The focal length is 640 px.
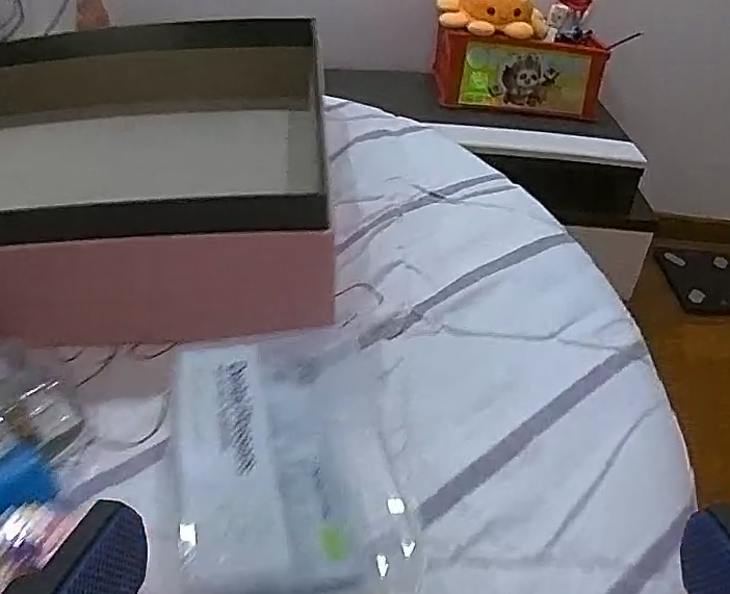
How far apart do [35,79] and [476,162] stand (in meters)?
0.296

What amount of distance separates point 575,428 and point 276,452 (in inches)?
4.13

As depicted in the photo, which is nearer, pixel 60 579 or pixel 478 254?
pixel 60 579

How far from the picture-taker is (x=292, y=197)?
0.206 meters

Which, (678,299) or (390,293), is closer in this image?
(390,293)

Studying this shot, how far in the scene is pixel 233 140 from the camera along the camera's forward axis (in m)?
0.359

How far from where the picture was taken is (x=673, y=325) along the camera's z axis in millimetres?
1352

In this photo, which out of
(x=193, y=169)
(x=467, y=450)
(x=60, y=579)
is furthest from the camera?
(x=193, y=169)

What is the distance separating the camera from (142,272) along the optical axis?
0.213m

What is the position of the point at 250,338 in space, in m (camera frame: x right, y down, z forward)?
(-0.042, 0.015, 0.234)

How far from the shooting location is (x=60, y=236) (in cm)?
20.1

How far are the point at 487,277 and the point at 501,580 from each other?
138 mm

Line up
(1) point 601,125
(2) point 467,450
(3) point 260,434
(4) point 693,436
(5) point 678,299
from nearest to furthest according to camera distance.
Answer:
(3) point 260,434, (2) point 467,450, (4) point 693,436, (1) point 601,125, (5) point 678,299

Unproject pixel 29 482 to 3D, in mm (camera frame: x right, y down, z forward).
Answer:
(-99, 52, 164)

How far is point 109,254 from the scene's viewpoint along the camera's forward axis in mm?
207

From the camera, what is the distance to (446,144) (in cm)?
37.1

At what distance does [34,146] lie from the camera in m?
0.353

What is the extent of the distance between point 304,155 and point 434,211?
0.085m

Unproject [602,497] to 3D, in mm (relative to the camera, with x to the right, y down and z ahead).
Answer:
(74, 63, 184)

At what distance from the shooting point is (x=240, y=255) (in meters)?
0.213

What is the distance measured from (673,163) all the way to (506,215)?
1.445 meters

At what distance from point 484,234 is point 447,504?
0.146 m

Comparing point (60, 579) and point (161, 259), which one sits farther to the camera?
point (161, 259)
